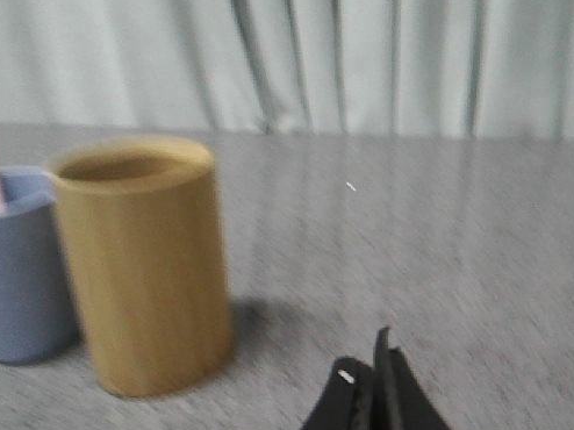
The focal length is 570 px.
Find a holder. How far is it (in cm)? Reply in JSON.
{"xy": [141, 264], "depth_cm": 28.2}
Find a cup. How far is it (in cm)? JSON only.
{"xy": [24, 266], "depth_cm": 32.0}
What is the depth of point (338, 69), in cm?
77.0
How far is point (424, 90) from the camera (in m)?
0.764
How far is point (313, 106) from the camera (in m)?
0.791
